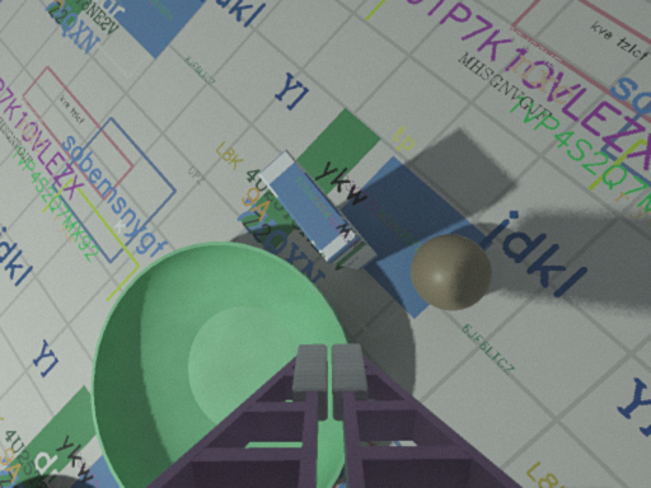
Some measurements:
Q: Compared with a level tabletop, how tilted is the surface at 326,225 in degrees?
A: 0 degrees
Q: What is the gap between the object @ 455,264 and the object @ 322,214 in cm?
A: 2.0 centimetres
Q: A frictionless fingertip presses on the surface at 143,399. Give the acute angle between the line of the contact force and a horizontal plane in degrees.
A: 52 degrees
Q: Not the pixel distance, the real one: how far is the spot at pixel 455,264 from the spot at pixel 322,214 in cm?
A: 7.8 centimetres
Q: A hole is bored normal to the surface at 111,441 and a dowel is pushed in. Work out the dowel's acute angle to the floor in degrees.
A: 8 degrees
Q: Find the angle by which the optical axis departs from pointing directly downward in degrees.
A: 14 degrees
